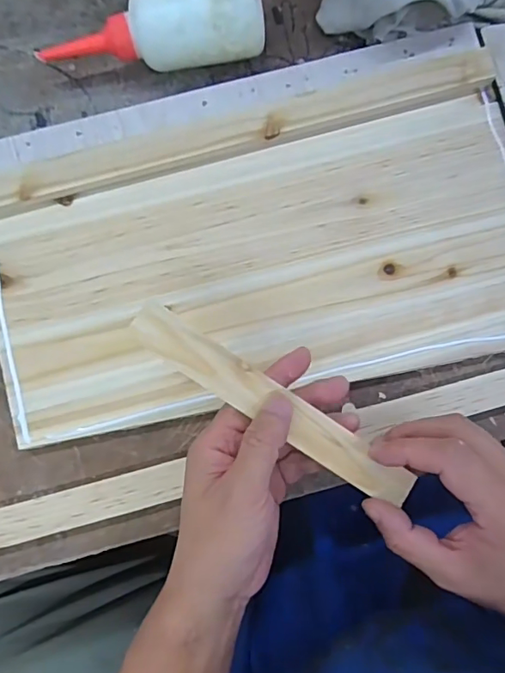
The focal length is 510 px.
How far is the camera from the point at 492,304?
40.2 centimetres

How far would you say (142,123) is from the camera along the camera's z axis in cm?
41.7

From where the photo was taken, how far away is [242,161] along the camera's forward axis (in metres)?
0.413

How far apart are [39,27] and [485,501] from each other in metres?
0.481

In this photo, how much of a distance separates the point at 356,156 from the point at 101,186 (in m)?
0.200

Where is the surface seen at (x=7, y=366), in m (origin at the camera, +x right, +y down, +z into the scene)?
(-0.177, 0.023, 0.383)

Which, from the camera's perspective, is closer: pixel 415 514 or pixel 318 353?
pixel 318 353

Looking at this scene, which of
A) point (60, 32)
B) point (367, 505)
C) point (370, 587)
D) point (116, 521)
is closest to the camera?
point (367, 505)

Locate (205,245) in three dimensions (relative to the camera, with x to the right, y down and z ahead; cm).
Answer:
(-3.5, -6.9, 40.5)

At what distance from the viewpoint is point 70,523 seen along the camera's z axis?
1.183 feet

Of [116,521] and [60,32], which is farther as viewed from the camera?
[60,32]

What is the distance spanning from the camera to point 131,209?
408 millimetres

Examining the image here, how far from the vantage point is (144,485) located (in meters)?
0.363

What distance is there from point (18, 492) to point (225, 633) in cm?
18.4

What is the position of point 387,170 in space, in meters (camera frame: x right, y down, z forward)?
(0.109, -0.132, 0.419)

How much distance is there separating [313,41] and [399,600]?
1.536 ft

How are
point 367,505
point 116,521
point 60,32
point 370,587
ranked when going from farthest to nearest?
point 60,32 → point 370,587 → point 116,521 → point 367,505

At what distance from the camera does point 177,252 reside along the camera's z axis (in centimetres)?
40.3

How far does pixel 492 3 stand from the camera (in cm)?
44.8

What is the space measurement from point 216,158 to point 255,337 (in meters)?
0.143

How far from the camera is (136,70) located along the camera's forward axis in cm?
44.0

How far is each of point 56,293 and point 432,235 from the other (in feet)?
0.963

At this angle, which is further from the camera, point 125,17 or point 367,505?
point 125,17
